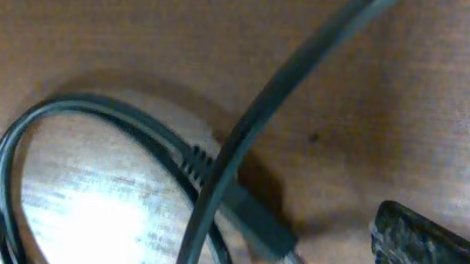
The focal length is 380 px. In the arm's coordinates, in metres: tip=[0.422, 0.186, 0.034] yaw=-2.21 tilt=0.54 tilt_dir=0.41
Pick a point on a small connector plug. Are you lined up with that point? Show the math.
Small connector plug: at (262, 223)
Spot straight below the gripper: (241, 172)
Offset right in the picture ≈ 0.008 m
Offset up in the picture ≈ -0.016 m
Picture right, in the arm's axes = (cos(yaw), sin(yaw)) = (cos(-2.21), sin(-2.21)) = (-0.597, -0.803)
Picture up, in the arm's axes = (-sin(yaw), cos(yaw)) = (0.803, -0.597)
Move = offset right × picture right + offset up × picture up = 0.008 × (-0.597, -0.803) + (-0.016) × (0.803, -0.597) = (-0.018, 0.003) m
Goal = tip + move = (0.422, 0.186) + (-0.018, 0.003) = (0.404, 0.189) m
Length of the move = √((-0.018)² + 0.003²) = 0.018 m
Lined up (within 0.02 m)? 0.018 < 0.02, so yes
